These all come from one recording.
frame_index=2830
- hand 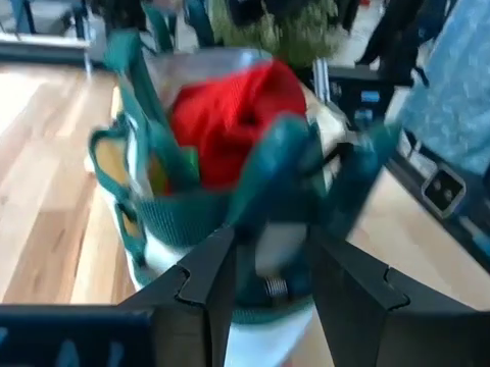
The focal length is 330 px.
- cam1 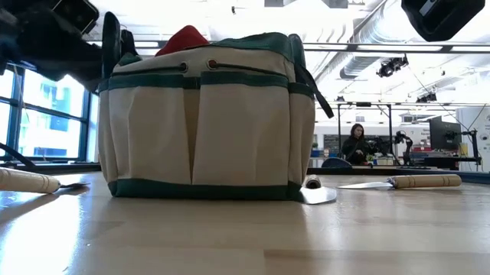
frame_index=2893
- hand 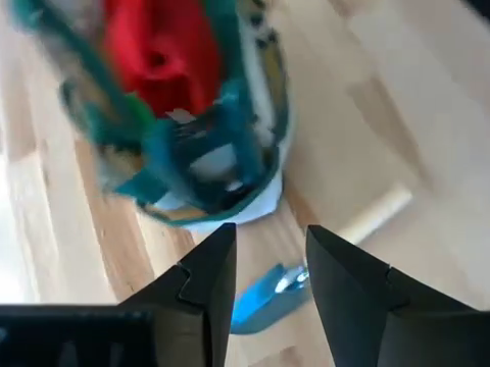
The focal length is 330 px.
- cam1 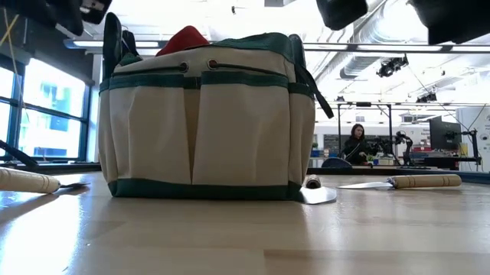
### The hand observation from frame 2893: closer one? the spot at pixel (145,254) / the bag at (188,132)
the bag at (188,132)

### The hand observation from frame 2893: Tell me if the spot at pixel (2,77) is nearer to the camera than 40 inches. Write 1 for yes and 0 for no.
1

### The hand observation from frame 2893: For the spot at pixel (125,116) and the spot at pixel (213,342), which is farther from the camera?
I'd go with the spot at pixel (125,116).

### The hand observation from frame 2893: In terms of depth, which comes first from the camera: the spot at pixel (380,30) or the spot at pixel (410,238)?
Looks like the spot at pixel (410,238).

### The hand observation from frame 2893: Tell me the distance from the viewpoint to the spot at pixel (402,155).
The spot at pixel (402,155) sits about 10.9 inches away.

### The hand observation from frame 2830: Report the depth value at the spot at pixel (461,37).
I'd say 79.4 inches.

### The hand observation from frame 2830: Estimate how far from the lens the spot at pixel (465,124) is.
Depth: 82.6 inches.

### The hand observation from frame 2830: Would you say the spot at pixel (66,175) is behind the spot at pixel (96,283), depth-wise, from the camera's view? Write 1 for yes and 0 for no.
1

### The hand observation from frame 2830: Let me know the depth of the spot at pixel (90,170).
14.1 inches from the camera.

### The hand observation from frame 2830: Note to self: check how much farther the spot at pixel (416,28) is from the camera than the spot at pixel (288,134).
Close to 23.8 inches.

